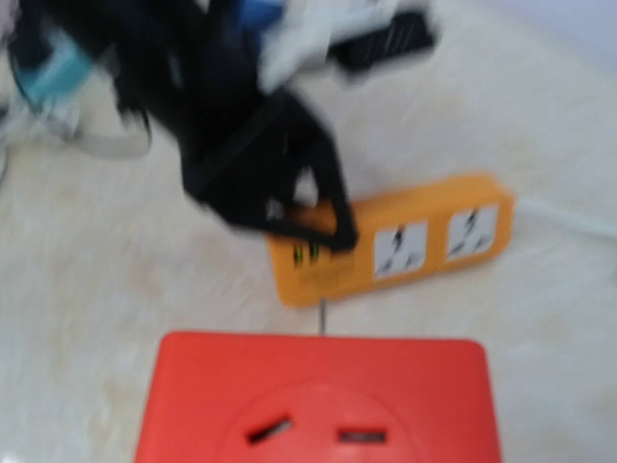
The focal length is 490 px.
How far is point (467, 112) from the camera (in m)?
0.436
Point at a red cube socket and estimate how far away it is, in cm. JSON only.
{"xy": [236, 397], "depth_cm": 7.5}
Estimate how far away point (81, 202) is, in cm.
37.6
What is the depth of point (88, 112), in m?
0.453
